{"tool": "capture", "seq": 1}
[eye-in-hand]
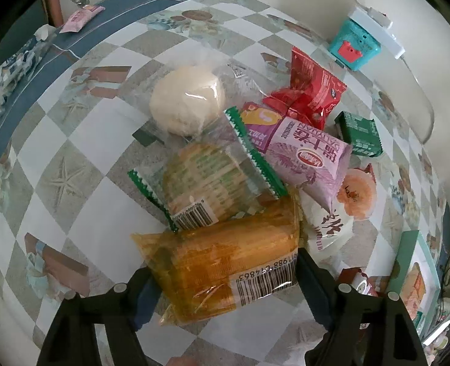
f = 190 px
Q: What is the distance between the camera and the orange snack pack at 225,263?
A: 3.5 in
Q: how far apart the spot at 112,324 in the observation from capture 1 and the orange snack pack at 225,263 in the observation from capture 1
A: 2.5 in
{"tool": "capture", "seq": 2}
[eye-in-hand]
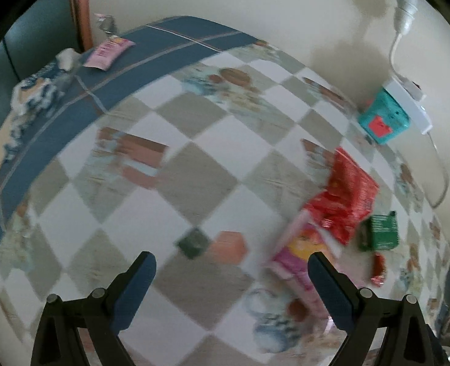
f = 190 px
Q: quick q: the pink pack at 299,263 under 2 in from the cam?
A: no
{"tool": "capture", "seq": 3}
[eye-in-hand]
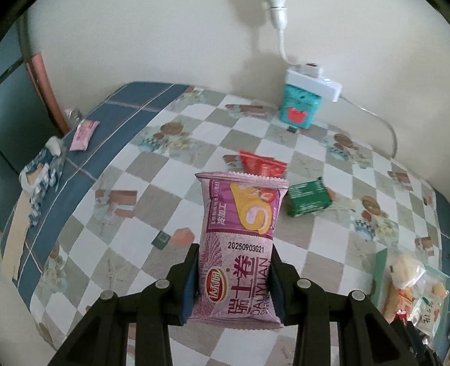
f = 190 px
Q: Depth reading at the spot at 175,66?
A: 18.5 in
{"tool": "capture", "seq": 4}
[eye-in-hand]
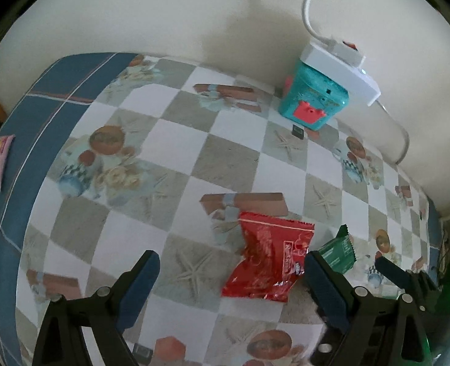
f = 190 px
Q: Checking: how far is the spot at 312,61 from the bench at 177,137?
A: 7.6 in
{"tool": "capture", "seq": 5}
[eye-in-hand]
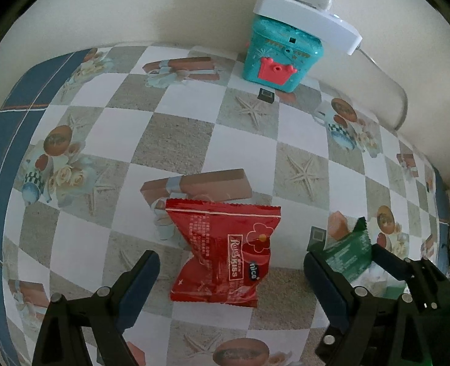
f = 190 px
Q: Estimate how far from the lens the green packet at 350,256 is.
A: 5.2 in
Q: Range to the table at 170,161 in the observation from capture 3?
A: 12.8 in
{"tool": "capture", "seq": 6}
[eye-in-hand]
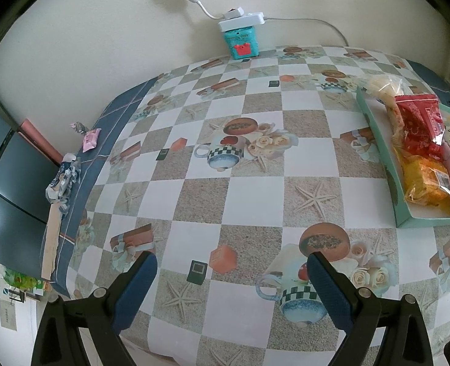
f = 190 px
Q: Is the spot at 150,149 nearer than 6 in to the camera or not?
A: no
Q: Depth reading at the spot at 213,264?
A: 7.2 in
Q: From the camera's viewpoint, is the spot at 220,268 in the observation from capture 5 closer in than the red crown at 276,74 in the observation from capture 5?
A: yes
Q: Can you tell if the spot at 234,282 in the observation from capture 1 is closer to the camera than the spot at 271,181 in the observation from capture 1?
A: yes
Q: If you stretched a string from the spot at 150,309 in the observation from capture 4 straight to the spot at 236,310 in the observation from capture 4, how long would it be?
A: 3.2 in
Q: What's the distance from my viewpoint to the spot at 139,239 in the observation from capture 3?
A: 9.5 in
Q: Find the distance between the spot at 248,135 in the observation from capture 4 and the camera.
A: 9.2 in
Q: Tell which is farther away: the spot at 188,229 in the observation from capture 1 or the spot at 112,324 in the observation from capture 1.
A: the spot at 188,229 in the observation from capture 1
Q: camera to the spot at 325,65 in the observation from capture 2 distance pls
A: 11.7 in
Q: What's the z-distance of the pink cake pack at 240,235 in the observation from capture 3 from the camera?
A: 3.8 in
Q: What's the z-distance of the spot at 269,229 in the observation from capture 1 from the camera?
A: 4.0 in
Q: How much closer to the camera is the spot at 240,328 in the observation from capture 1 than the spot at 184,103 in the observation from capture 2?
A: 3.7 in
